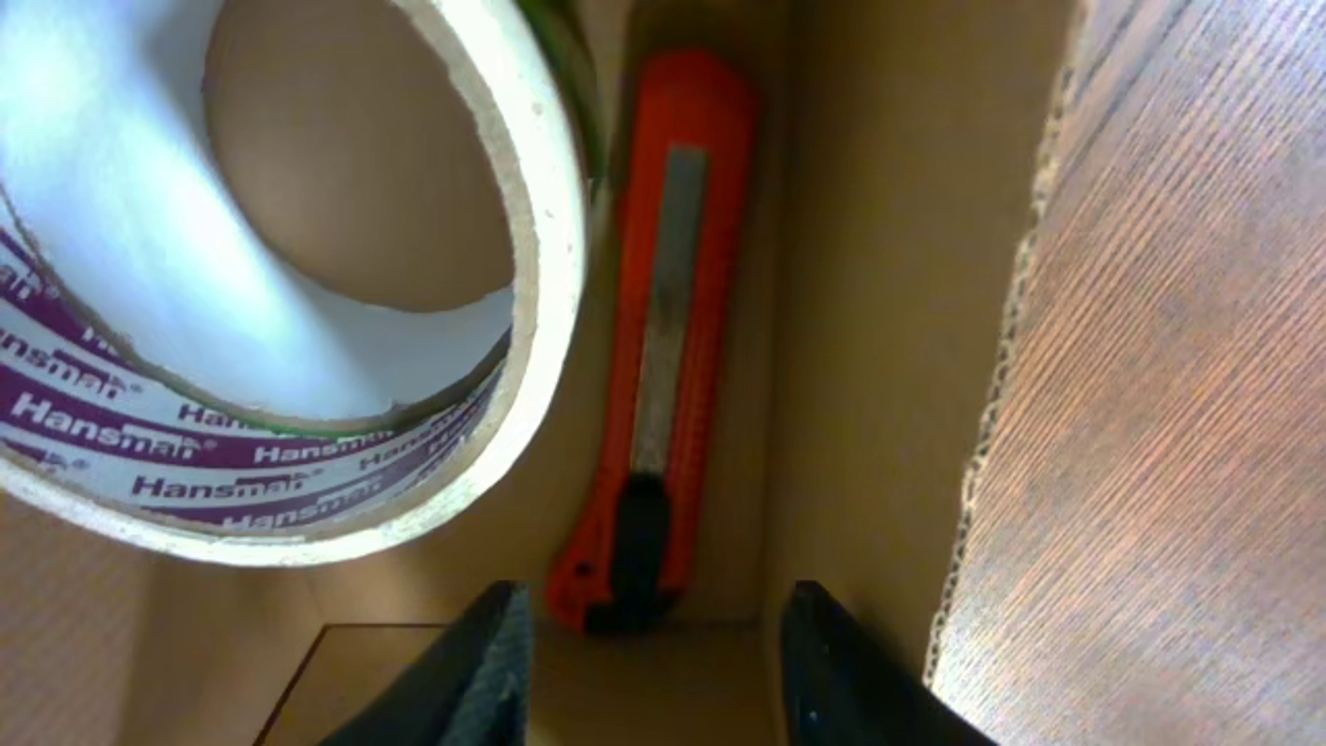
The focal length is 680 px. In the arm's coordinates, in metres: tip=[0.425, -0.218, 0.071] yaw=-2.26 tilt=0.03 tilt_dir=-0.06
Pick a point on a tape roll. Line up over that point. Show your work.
Tape roll: pixel (204, 488)
Going straight down, the gripper lands at: (666, 393)
Offset right in the picture: about -0.066 m
Offset up in the picture: about 0.014 m (as if seen from straight overhead; perspective puts the point's pixel below the landing spot)
Picture right, in the arm's axes = (cos(yaw), sin(yaw)) = (cos(-2.26), sin(-2.26)) = (-0.636, -0.772)
Picture up, in the arm's axes = (-sin(yaw), cos(yaw)) = (0.772, -0.636)
Move = offset right * picture right + offset up * picture up = -0.066 * (-0.636, -0.772) + 0.014 * (0.772, -0.636) = (0.053, 0.042) m
Goal = tip + move = (0.425, -0.218) + (0.053, 0.042) = (0.478, -0.176) m
Length of the move = sqrt(0.053^2 + 0.042^2) = 0.068 m
Lined up before the move (within 0.02 m)? 0.068 >= 0.02, so no
